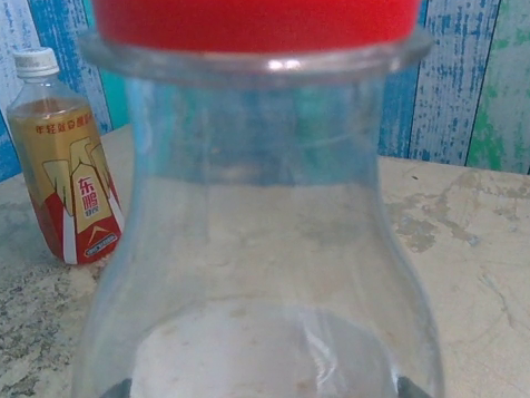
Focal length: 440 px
- Is the amber bottle too wide to fit in a gripper that opens to 0.039 metres? (yes/no)
= Yes
- To be horizontally centred in the wrist-camera photo, does the white cap at x=36, y=61 need to move right or left?
= right
- Picture-wise, is the white cap at x=36, y=61 up or down from the amber bottle?
= up
- Should the amber bottle be slid right or left to be centred horizontally, assuming the camera doesn't move?
= right
